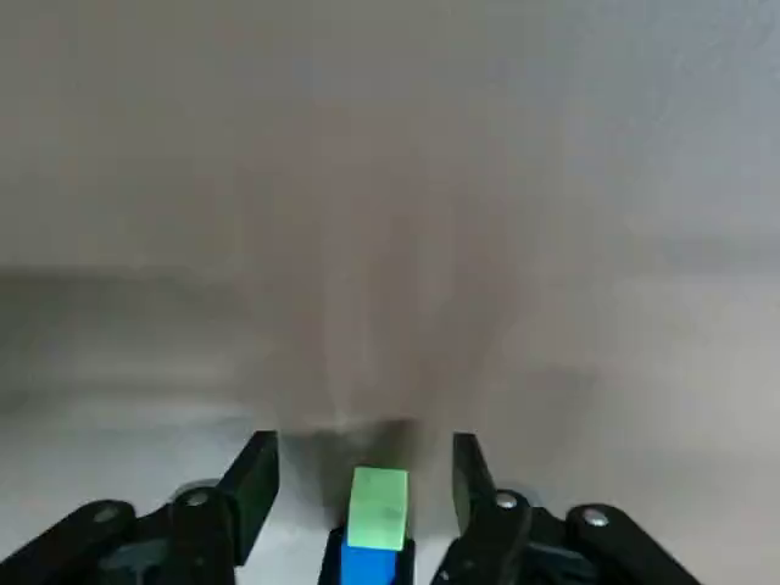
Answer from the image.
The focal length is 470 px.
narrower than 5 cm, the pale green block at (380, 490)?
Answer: yes
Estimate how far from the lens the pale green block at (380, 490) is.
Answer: about 16.1 cm
